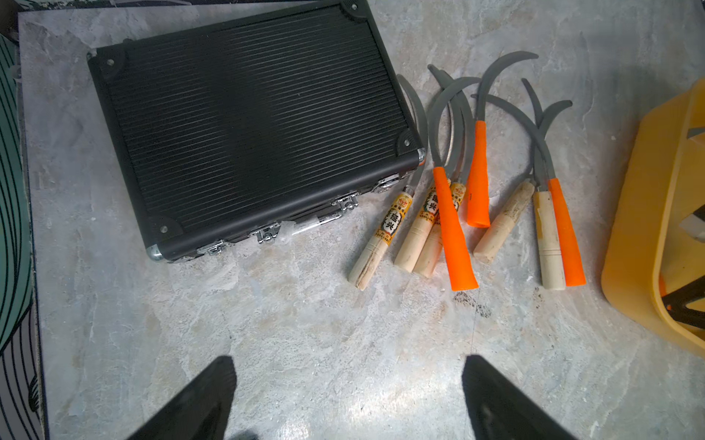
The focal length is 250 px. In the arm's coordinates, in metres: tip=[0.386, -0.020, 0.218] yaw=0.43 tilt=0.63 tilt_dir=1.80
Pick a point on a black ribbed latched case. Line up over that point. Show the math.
Black ribbed latched case: at (248, 129)
Going straight down, the gripper lands at: (324, 294)
Error right in the picture ≈ -0.081 m
Error up in the picture ≈ 0.161 m
Picture right, in the arm's axes = (cos(yaw), sin(yaw)) = (cos(0.43), sin(0.43)) = (0.909, 0.417)
Picture up, in the arm's axes = (-sin(yaw), cos(yaw)) = (-0.417, 0.909)
Move = error right × picture right + error up × picture up = -0.081 × (0.909, 0.417) + 0.161 × (-0.417, 0.909) = (-0.141, 0.113) m
Goal = tip + move = (0.386, -0.020) + (-0.141, 0.113) = (0.245, 0.093) m
Distance to move = √((-0.141)² + 0.113²) = 0.181 m
Lined up to begin with (within 0.02 m)? 0.181 ≥ 0.02, so no
